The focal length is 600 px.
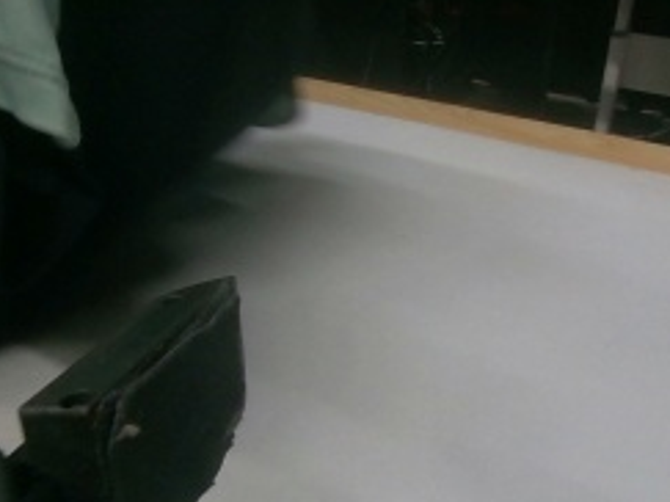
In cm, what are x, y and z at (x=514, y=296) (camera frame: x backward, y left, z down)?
(-28.1, -8.7, 2.2)

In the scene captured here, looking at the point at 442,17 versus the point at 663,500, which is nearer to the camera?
the point at 663,500

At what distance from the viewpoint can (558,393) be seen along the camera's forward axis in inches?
8.99

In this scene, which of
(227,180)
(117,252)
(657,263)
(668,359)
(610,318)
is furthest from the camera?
(227,180)

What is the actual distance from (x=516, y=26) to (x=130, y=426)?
200.8 centimetres

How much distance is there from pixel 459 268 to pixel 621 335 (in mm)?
88

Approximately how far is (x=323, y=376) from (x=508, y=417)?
7.7cm

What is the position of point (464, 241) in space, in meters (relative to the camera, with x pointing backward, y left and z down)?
(-0.324, -0.072, -0.005)

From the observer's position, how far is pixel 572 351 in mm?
246

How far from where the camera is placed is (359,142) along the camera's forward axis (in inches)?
17.33

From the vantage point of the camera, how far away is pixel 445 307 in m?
0.278

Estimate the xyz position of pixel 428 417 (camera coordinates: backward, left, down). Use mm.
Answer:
(-225, -36, 64)

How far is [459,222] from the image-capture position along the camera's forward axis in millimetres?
341

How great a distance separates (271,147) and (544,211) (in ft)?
0.654

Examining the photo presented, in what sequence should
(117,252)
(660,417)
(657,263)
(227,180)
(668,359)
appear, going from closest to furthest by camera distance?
(660,417), (668,359), (657,263), (117,252), (227,180)

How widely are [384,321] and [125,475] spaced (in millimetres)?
210

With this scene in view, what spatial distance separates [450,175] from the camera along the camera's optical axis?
1.277ft

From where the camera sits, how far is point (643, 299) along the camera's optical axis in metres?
0.270

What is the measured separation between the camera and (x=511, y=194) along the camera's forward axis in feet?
1.194

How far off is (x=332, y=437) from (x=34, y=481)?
6.44 inches

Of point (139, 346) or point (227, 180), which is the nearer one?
point (139, 346)

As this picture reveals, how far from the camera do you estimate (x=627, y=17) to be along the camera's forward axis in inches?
59.03
